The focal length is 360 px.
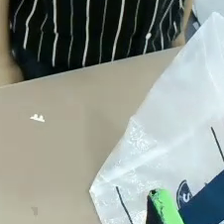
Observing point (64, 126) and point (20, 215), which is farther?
point (64, 126)

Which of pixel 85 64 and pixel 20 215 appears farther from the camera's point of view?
pixel 85 64

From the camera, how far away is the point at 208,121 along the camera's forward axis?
0.339 m

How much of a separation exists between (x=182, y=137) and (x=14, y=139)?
242 mm

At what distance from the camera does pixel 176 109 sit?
1.233 feet

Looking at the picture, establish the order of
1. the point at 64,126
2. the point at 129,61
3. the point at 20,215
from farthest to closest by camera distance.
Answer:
the point at 129,61
the point at 64,126
the point at 20,215

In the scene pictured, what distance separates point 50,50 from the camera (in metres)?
0.599

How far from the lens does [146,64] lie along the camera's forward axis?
0.628 metres

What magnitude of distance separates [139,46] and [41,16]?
0.597 ft

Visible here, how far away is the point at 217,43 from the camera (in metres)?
0.333

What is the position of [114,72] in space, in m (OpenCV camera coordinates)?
(0.005, -0.065, 0.595)

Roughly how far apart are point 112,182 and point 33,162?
0.112 m

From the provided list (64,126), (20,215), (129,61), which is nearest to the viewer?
(20,215)

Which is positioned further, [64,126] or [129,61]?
[129,61]

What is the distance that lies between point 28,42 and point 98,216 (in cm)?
31.7

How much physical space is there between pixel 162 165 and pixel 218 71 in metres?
0.123

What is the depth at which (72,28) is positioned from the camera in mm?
561

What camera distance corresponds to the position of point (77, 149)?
513mm

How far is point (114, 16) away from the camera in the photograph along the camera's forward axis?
0.556 metres

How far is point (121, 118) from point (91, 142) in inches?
2.58

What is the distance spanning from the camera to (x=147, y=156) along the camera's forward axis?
419mm

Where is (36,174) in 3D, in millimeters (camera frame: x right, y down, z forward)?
(-102, 86, 477)

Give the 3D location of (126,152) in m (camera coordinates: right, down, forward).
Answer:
(0.019, 0.050, 0.450)
